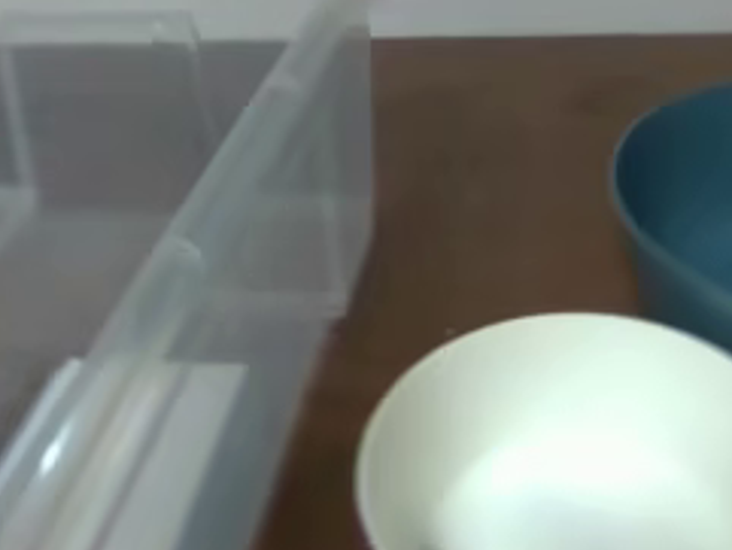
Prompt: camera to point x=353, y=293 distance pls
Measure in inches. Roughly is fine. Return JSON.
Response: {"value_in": 16}

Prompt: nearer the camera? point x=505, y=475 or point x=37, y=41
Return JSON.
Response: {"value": "point x=505, y=475"}

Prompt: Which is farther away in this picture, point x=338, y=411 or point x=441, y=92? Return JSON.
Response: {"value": "point x=441, y=92"}

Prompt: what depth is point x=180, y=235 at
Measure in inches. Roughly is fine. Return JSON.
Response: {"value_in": 8}

